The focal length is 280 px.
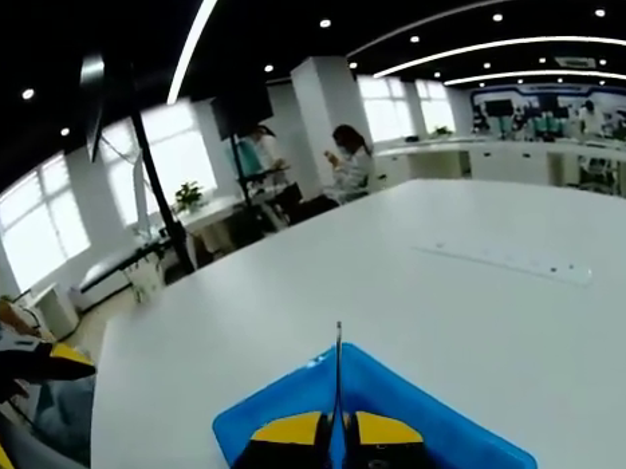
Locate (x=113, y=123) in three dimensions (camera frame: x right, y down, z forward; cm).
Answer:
(-299.1, -178.4, 324.5)

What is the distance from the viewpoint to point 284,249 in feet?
2.109

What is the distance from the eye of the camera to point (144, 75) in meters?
2.735

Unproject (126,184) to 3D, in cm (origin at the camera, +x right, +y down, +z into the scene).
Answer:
(-272.3, -83.7, 346.8)

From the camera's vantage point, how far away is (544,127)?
3.429 m

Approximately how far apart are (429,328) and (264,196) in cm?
192.8

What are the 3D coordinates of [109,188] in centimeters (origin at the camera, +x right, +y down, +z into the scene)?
(-297.6, -79.8, 333.5)

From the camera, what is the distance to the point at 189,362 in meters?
0.314

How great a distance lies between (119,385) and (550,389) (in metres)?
0.502

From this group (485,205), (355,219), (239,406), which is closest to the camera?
(239,406)

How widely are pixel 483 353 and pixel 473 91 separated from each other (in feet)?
22.576

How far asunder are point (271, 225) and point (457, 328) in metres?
2.171

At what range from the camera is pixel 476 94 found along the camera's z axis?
5.092 m

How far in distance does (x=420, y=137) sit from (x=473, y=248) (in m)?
5.851

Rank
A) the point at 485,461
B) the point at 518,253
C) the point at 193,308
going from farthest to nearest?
the point at 193,308, the point at 518,253, the point at 485,461

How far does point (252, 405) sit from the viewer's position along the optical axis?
0.167m

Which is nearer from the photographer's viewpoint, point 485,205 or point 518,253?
point 518,253

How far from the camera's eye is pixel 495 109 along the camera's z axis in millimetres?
4018

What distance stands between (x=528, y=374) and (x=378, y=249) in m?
0.353

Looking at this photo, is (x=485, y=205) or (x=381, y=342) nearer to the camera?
(x=381, y=342)

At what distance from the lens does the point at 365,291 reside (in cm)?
37.3

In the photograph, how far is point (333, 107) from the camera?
3.775m

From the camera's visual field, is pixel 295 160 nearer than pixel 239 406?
No
